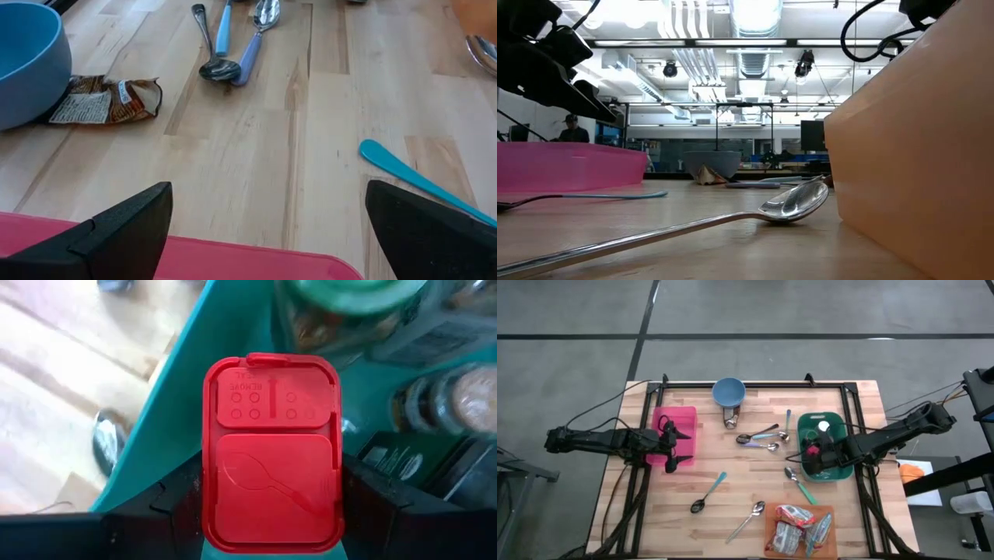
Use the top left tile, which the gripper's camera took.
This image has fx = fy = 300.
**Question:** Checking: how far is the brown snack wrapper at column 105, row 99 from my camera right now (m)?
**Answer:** I'd say 0.29 meters.

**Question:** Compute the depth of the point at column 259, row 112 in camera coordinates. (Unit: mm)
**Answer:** Roughly 291 millimeters.

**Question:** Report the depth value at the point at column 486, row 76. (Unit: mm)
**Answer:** Its depth is about 315 millimeters.

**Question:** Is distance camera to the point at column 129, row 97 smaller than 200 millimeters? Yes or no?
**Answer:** No

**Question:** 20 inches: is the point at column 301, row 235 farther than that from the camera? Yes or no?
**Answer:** No

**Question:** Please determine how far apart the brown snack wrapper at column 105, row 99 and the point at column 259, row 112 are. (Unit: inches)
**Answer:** ~6 inches

